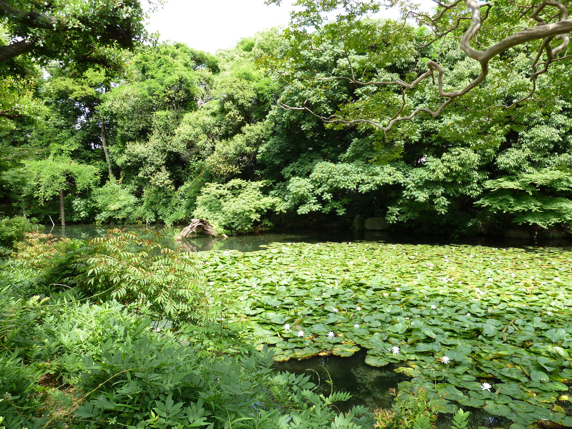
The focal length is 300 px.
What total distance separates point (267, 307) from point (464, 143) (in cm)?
922

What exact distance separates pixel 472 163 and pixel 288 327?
28.5 feet

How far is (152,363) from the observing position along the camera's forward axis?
3.82 ft

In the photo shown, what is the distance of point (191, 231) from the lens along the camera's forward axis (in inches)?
428

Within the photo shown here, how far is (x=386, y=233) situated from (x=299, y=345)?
32.1 feet

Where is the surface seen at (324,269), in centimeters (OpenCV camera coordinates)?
(65, 93, 513)

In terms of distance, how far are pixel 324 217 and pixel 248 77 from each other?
7.45 metres

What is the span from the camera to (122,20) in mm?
5820

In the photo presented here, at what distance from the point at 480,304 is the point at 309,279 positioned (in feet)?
7.13

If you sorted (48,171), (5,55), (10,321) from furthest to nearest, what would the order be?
(48,171)
(5,55)
(10,321)

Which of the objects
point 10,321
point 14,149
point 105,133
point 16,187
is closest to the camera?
point 10,321

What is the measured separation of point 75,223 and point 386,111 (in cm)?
1886

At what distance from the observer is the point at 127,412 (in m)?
1.08

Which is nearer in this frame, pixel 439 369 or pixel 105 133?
pixel 439 369

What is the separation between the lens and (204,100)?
703 inches

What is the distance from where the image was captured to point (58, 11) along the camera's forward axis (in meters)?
5.25

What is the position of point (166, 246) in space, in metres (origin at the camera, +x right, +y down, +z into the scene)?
(-1.28, 0.34, 3.25)

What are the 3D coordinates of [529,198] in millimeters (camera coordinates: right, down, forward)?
(7412, -473, 9203)

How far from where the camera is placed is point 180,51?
61.0ft

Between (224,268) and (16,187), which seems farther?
(16,187)

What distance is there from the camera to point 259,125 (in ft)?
42.0

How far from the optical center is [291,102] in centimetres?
1102

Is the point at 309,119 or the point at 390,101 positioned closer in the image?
the point at 390,101
